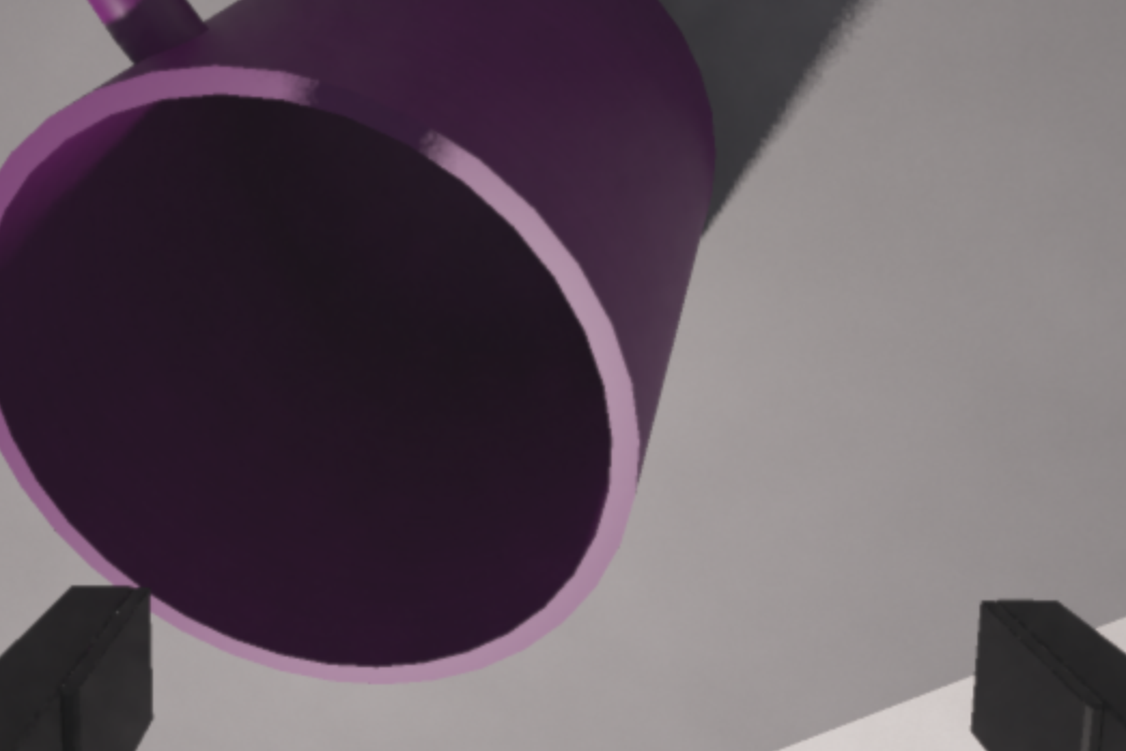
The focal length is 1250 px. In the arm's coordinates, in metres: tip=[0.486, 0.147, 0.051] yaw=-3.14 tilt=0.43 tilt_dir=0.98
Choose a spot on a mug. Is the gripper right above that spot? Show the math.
Mug: pixel (330, 282)
Going straight down, the gripper lands at: (585, 583)
Gap right in the image: about -0.065 m
Gap up in the image: about -0.012 m, ignoring height (the point only appears above the landing spot because of the viewpoint)
Image right, in the arm's axes = (cos(yaw), sin(yaw)) = (cos(-3.14), sin(-3.14)) = (-1.000, -0.002)
Image up, in the arm's axes = (-sin(yaw), cos(yaw)) = (0.002, -1.000)
Move = gap right * image right + gap up * image up = -0.065 * (-1.000, -0.002) + (-0.012) * (0.002, -1.000) = (0.065, 0.012) m
Goal = tip + move = (0.486, 0.147) + (0.065, 0.012) = (0.551, 0.159) m
Distance to move = sqrt(0.065^2 + 0.012^2) = 0.066 m
Lined up (within 0.02 m)? 0.066 >= 0.02, so no
